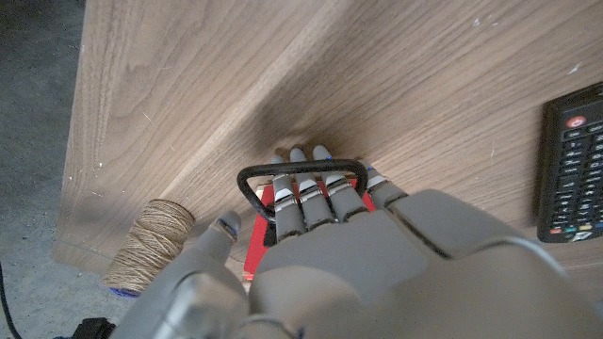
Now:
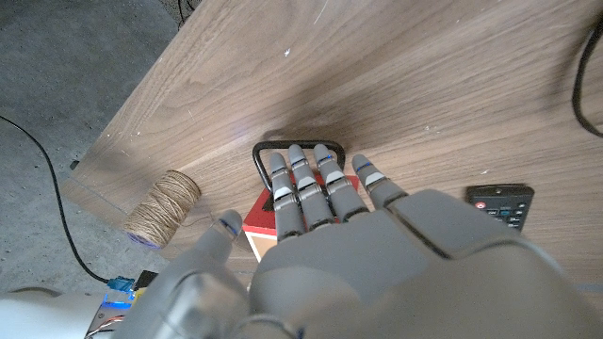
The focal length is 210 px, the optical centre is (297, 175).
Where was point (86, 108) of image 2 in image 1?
hidden
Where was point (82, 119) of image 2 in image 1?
hidden
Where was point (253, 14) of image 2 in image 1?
out of view
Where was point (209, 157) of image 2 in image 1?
[189, 170]
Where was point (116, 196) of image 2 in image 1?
[109, 247]
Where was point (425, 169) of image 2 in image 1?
[477, 96]
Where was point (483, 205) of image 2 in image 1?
[582, 120]
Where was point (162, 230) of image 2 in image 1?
[152, 274]
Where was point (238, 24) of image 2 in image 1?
out of view
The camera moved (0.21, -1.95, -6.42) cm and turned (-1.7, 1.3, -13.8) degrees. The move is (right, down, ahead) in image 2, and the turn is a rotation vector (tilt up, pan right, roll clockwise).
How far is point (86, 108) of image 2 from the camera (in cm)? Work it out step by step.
In image 1: hidden, so can't triangulate
Depth by eye: about 74.5 cm
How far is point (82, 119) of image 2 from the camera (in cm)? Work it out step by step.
In image 1: hidden, so can't triangulate
Depth by eye: about 73.2 cm
